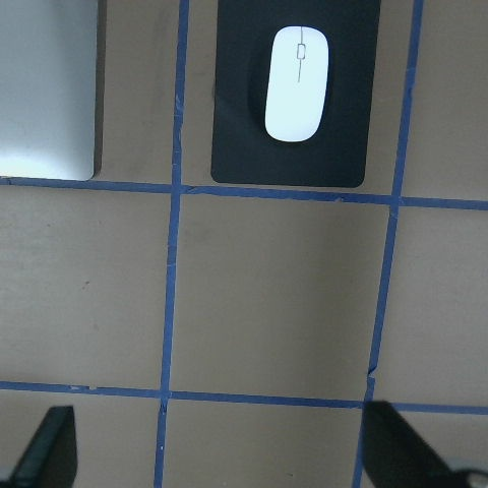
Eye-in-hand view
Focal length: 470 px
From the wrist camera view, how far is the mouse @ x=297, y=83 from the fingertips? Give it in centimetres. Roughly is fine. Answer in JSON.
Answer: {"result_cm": 39}
